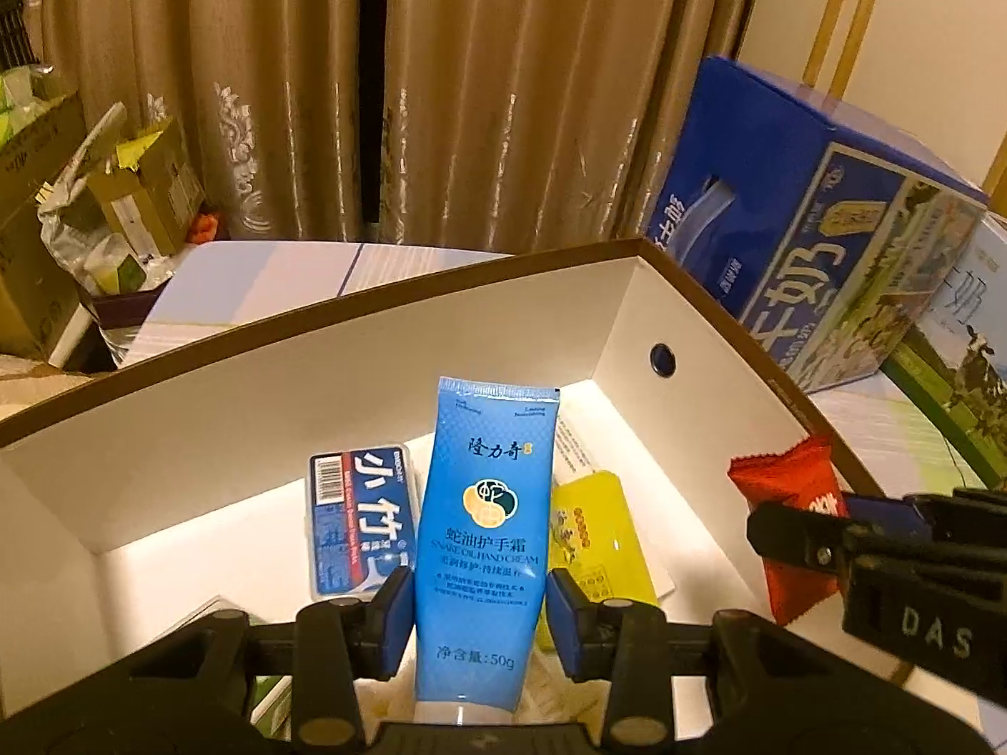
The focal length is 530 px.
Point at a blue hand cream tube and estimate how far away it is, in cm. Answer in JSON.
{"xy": [483, 540], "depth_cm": 15.9}
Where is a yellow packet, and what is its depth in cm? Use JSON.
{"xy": [594, 540], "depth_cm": 23.4}
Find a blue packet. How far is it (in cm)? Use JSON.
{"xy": [363, 517], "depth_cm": 24.2}
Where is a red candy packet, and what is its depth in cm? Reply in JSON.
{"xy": [794, 488], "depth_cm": 16.1}
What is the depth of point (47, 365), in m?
0.65
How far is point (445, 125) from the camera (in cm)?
111.2
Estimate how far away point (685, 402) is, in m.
0.28
